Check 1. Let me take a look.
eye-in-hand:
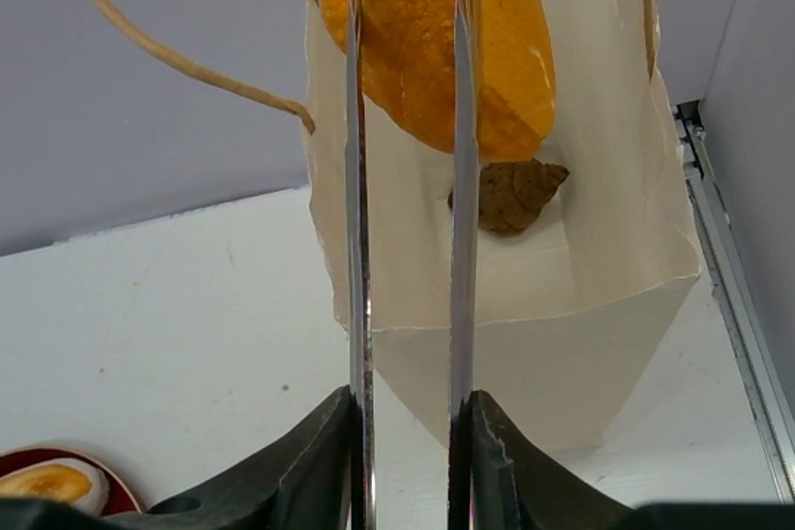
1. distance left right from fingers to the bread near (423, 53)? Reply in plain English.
My estimate is 0.002 metres right.
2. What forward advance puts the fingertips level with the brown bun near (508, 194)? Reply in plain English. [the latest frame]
0.325 metres along the approach axis.
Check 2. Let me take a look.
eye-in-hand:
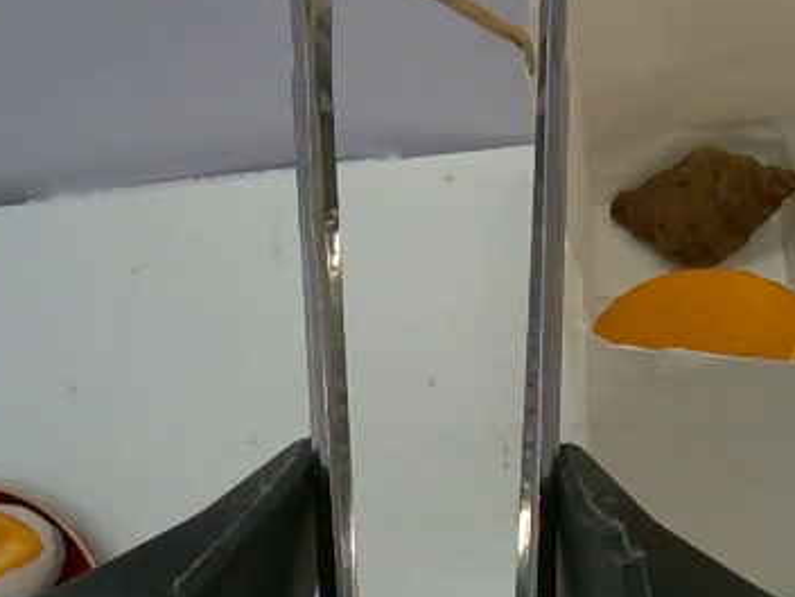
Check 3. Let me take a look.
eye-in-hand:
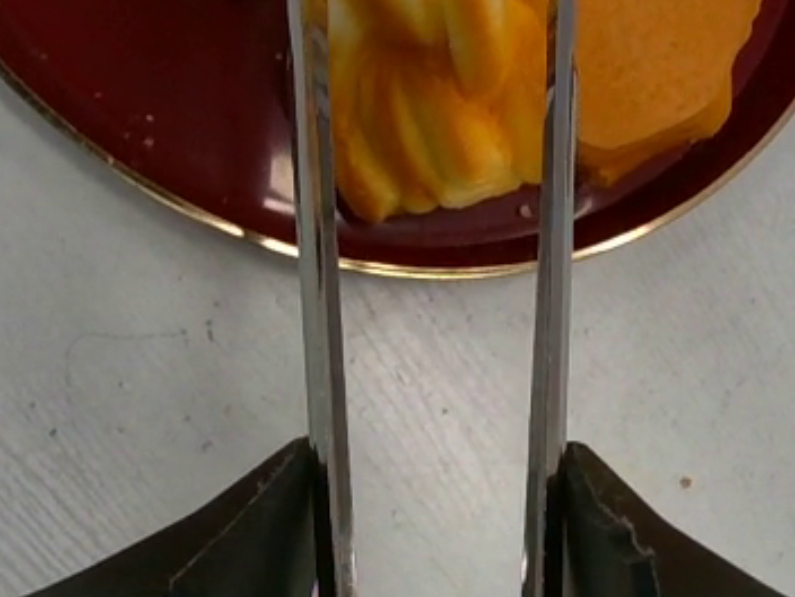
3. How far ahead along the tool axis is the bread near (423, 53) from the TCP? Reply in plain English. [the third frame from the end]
Estimated 0.069 metres.
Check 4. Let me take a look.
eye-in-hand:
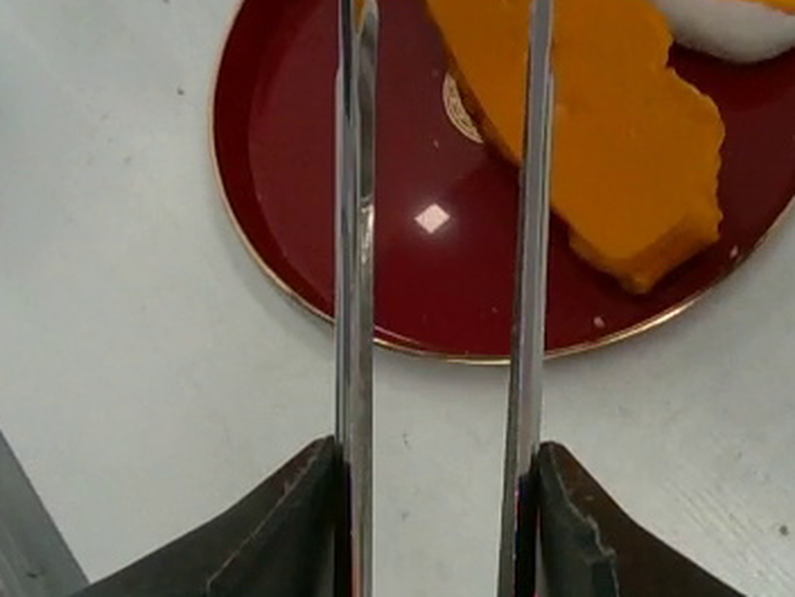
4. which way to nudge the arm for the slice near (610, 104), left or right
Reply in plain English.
Right for the slice near (610, 104).
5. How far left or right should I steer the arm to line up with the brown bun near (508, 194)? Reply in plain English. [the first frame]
Maybe 0.064 metres right.
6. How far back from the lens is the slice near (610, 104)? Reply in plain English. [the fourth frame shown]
Its depth is about 0.360 metres.
